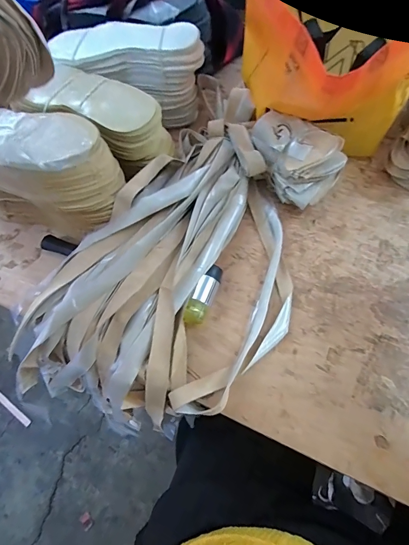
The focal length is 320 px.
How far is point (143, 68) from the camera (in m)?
0.508
